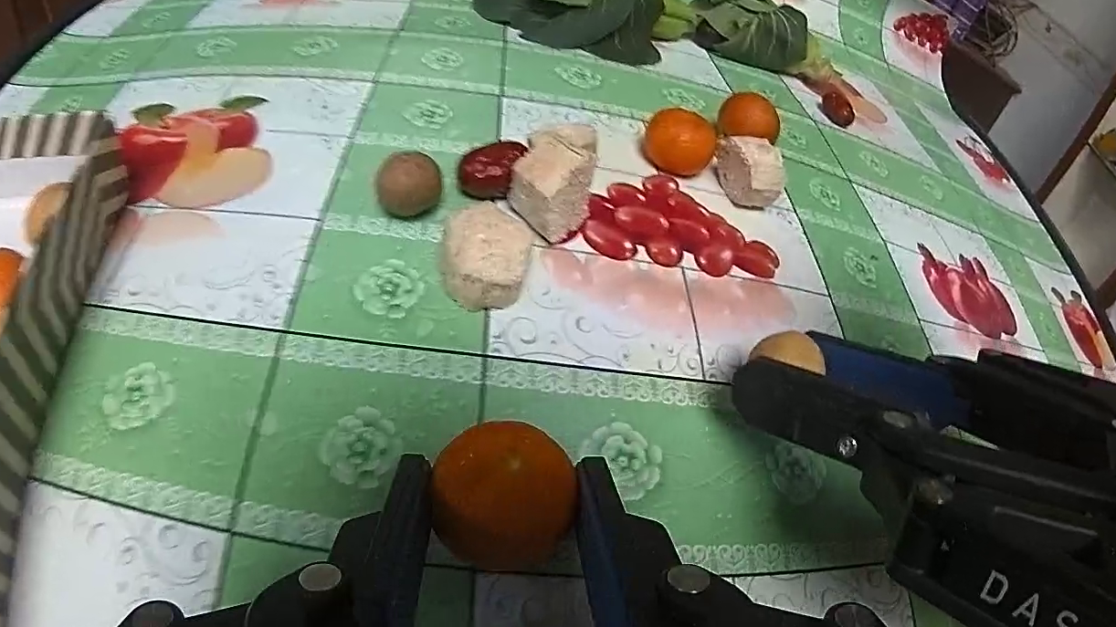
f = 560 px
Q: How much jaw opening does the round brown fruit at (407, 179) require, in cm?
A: 2.2cm
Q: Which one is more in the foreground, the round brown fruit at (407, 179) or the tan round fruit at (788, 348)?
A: the tan round fruit
